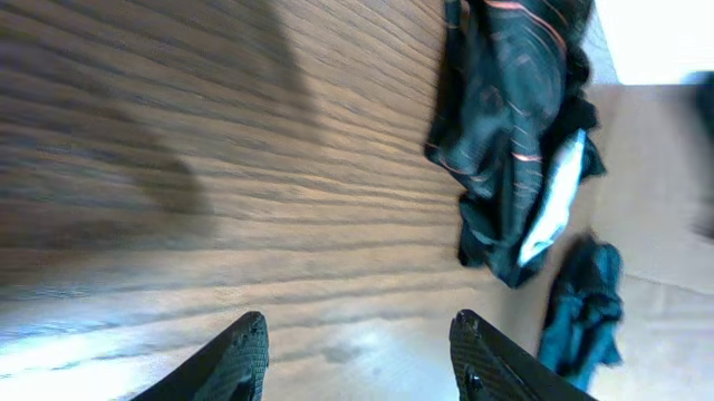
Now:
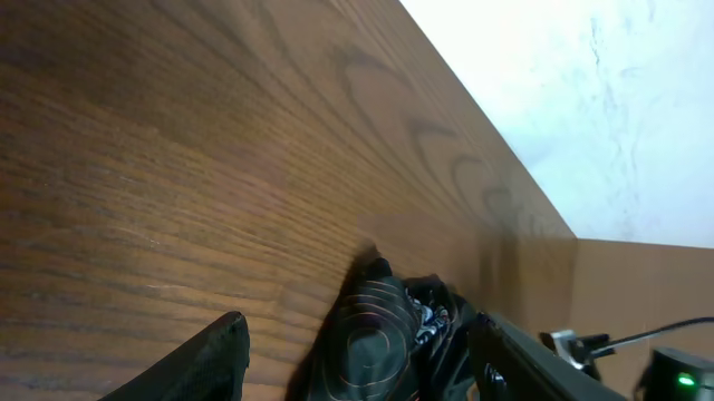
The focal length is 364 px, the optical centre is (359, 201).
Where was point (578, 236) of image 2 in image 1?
[621, 83]
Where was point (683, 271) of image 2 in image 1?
out of view
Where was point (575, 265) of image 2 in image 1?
[613, 120]
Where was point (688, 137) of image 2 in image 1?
out of view
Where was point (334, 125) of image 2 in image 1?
out of view
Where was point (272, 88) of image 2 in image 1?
out of view
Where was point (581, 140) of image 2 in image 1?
out of view
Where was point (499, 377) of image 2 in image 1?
on the gripper
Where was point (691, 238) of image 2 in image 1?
out of view
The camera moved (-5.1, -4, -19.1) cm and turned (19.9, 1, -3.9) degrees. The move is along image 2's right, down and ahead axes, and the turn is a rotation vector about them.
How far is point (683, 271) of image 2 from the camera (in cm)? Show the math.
Match in image 1: out of view, so can't triangulate
Estimated depth ≈ 86.7 cm
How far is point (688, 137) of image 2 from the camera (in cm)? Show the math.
Match in image 1: out of view, so can't triangulate
Estimated depth ≈ 44.4 cm
